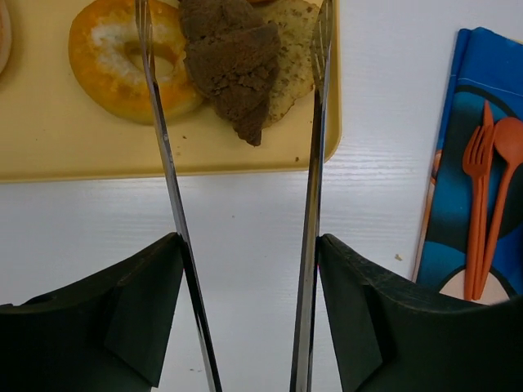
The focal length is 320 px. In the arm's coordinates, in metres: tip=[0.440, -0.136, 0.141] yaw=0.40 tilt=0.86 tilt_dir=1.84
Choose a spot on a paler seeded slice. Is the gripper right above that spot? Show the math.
Paler seeded slice: at (290, 56)
Spot straight below the gripper: (234, 214)
Offset right in the picture ≈ 0.040 m
Offset up in the picture ≈ 0.121 m
Picture right, in the arm's axes = (cos(yaw), sin(yaw)) = (cos(0.40), sin(0.40)) = (0.921, 0.389)
Picture up, in the arm's axes = (-sin(yaw), cos(yaw)) = (-0.389, 0.921)
Move = offset right · picture right + offset up · picture up = 0.040 · (0.921, 0.389) + 0.121 · (-0.389, 0.921) = (-0.010, 0.127) m
Target = tip + move = (0.440, -0.136) + (-0.010, 0.127) = (0.430, -0.009) m
Length of the move = √((-0.010)² + 0.127²) = 0.127 m
Lined up (within 0.02 m)? 0.127 ≥ 0.02, so no
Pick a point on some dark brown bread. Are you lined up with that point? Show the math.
Dark brown bread: at (234, 69)
Spot straight below the gripper: (234, 214)
Offset right in the picture ≈ -0.004 m
Offset up in the picture ≈ 0.095 m
Picture right, in the arm's axes = (cos(yaw), sin(yaw)) = (cos(0.40), sin(0.40)) = (0.921, 0.389)
Picture up, in the arm's axes = (-sin(yaw), cos(yaw)) = (-0.389, 0.921)
Move = offset right · picture right + offset up · picture up = -0.004 · (0.921, 0.389) + 0.095 · (-0.389, 0.921) = (-0.041, 0.086) m
Target = tip + move = (0.440, -0.136) + (-0.041, 0.086) = (0.399, -0.050) m
Length of the move = √((-0.041)² + 0.086²) = 0.095 m
Lined up (within 0.02 m)? 0.095 ≥ 0.02, so no
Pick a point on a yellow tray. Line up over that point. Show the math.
Yellow tray: at (82, 139)
Spot straight below the gripper: (234, 214)
Offset right in the picture ≈ -0.120 m
Offset up in the picture ≈ 0.061 m
Picture right, in the arm's axes = (cos(yaw), sin(yaw)) = (cos(0.40), sin(0.40)) = (0.921, 0.389)
Picture up, in the arm's axes = (-sin(yaw), cos(yaw)) = (-0.389, 0.921)
Move = offset right · picture right + offset up · picture up = -0.120 · (0.921, 0.389) + 0.061 · (-0.389, 0.921) = (-0.134, 0.010) m
Target = tip + move = (0.440, -0.136) + (-0.134, 0.010) = (0.306, -0.126) m
Length of the move = √((-0.134)² + 0.010²) = 0.134 m
Lined up before moving (within 0.02 m)? 0.134 ≥ 0.02, so no
